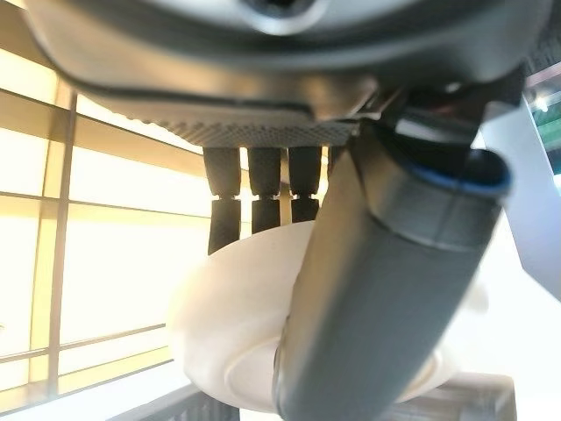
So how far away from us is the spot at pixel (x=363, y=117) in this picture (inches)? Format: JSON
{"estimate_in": 2.6}
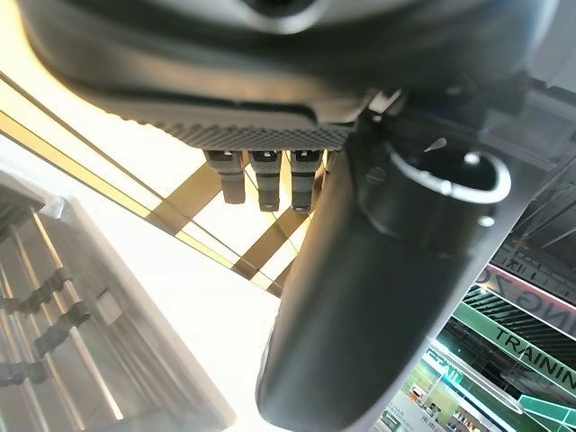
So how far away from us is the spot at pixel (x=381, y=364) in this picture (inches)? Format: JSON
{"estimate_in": 2.4}
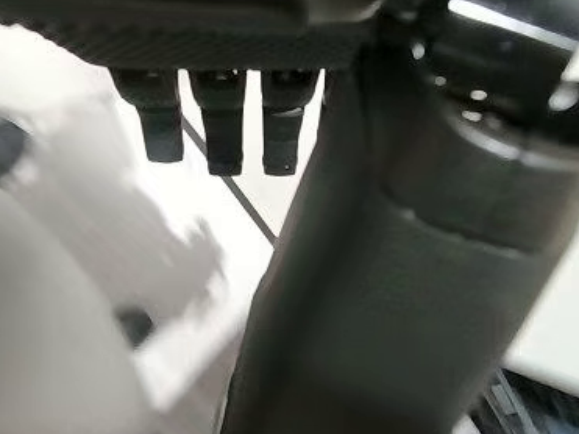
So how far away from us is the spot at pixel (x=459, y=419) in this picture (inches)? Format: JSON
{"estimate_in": 3.4}
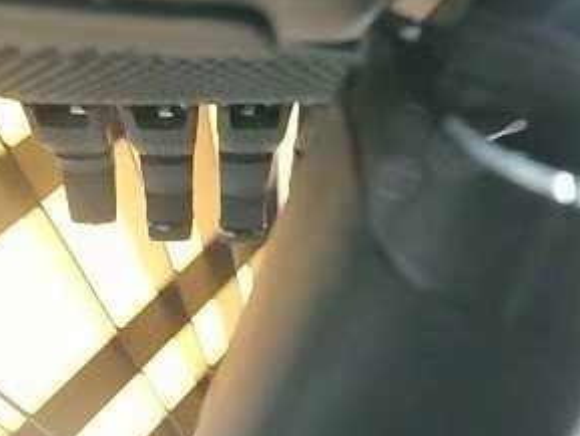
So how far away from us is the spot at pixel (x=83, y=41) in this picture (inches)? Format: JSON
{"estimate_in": 2.5}
